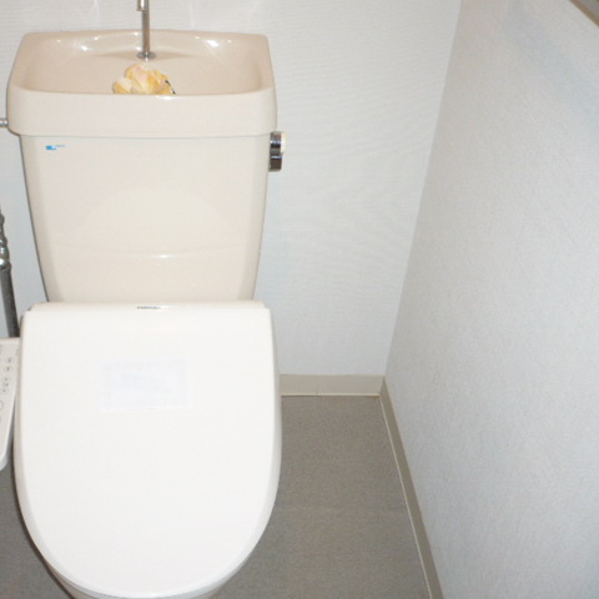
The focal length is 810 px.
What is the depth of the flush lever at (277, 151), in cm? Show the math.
Opposite edges: (277, 131), (276, 172)
True span ≈ 7.1 cm
Apparent span = √((277 - 276)² + (172 - 131)²) = 41 px
Depth = focal length × true span / apparent span = 810 × 7.1 / 41 = 140.3 cm
